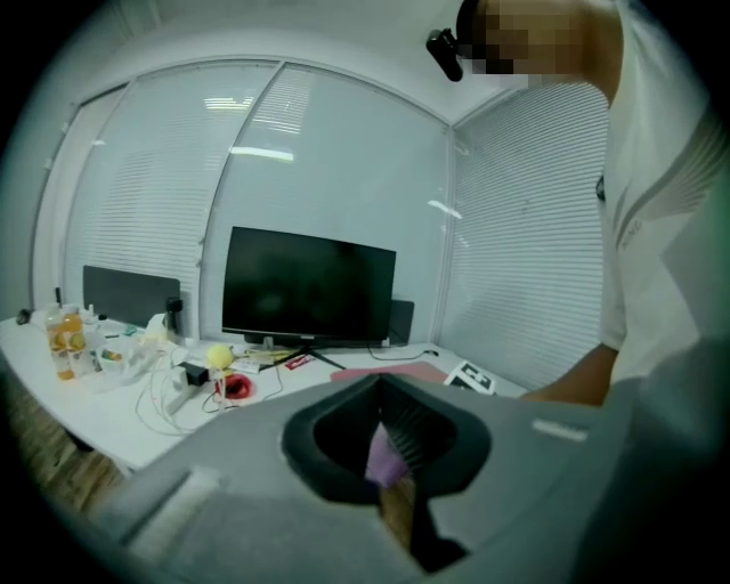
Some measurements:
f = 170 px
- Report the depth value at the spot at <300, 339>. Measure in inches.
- It's 24.1 inches away.
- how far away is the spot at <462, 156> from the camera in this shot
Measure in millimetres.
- I'd estimate 959 millimetres.
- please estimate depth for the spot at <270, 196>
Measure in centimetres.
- Somewhere near 66.7 centimetres.
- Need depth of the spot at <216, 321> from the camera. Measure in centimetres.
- 61.6 centimetres, roughly.
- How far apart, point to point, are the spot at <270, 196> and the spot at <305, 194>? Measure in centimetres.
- 16.0 centimetres or so.
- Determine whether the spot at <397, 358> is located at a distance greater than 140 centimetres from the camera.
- No.
